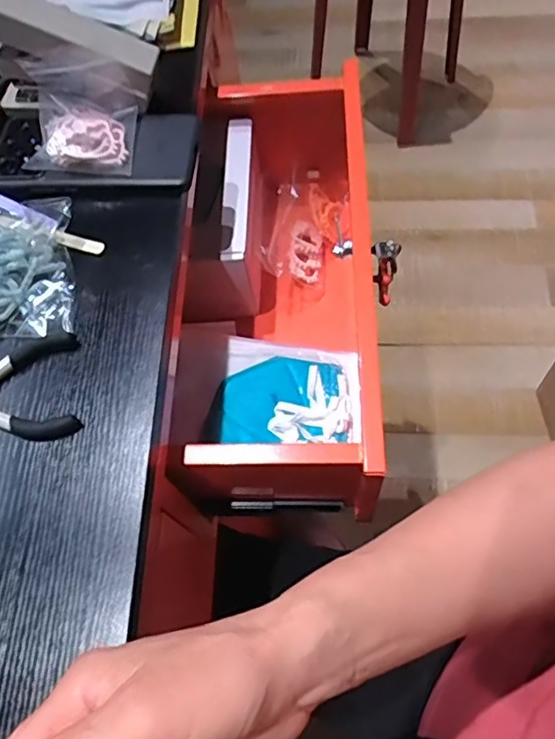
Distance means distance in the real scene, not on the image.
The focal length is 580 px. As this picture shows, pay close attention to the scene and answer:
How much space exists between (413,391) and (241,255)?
27.97 inches

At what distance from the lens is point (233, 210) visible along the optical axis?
528mm

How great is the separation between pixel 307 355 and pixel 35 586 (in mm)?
287

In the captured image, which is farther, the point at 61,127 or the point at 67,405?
the point at 61,127

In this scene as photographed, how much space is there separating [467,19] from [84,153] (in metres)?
1.314

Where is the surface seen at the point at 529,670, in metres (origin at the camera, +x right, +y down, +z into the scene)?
(0.171, 0.204, 0.394)

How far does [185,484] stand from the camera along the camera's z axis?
409 mm

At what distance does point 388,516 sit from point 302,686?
0.811m

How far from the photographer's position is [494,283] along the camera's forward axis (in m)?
1.190

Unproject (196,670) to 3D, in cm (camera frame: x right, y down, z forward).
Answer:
(-3.0, 11.2, 21.5)

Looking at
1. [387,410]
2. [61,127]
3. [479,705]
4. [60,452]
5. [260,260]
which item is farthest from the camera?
[387,410]

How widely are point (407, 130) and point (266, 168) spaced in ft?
2.930

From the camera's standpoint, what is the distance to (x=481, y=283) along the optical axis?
118.8cm

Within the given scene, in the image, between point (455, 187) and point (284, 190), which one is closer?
point (284, 190)

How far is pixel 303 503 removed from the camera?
469mm

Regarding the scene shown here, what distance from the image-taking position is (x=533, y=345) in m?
1.138

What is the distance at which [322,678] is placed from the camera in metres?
0.241

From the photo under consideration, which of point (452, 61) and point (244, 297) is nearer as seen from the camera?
point (244, 297)

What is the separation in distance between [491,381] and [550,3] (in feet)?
3.589

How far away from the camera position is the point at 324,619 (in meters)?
0.246

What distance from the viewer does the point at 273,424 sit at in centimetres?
48.5

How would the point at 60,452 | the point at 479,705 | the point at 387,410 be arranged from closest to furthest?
1. the point at 60,452
2. the point at 479,705
3. the point at 387,410

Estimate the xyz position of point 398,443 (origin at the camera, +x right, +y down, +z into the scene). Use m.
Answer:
(0.226, 0.139, 1.086)
